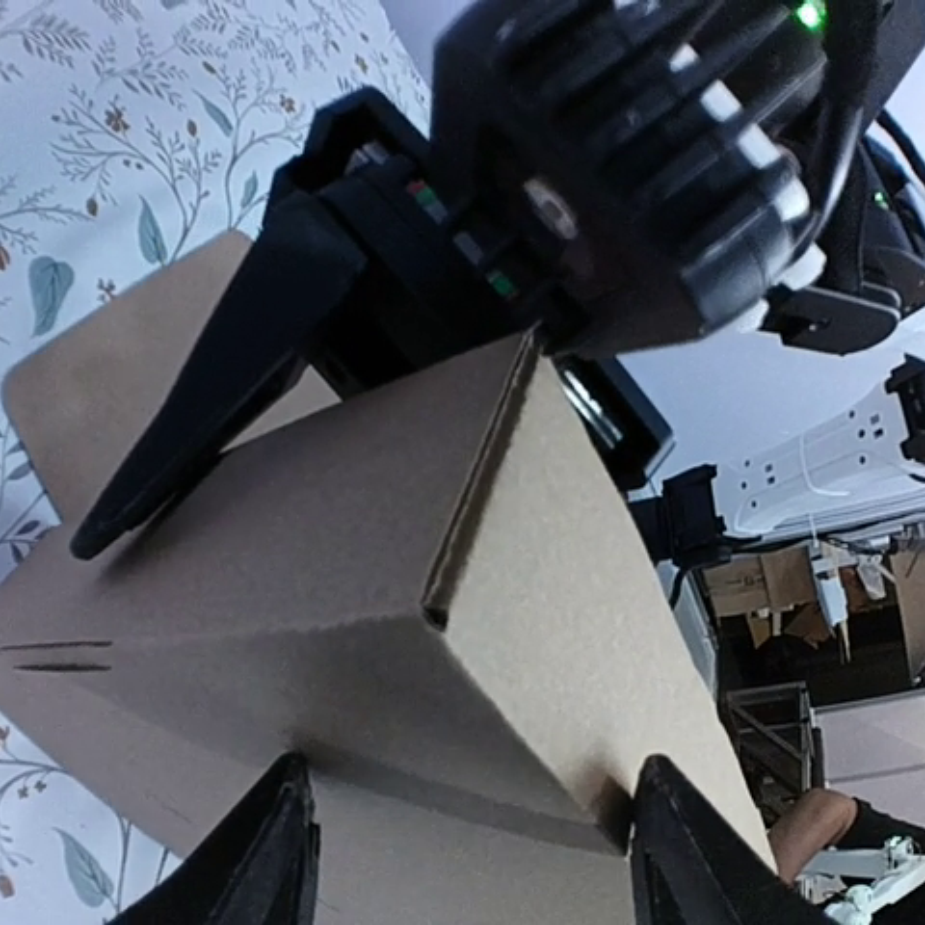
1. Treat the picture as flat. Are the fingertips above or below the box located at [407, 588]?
Below.
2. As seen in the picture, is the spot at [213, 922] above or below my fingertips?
Below.
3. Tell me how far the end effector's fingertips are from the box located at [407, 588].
About 1.8 inches.
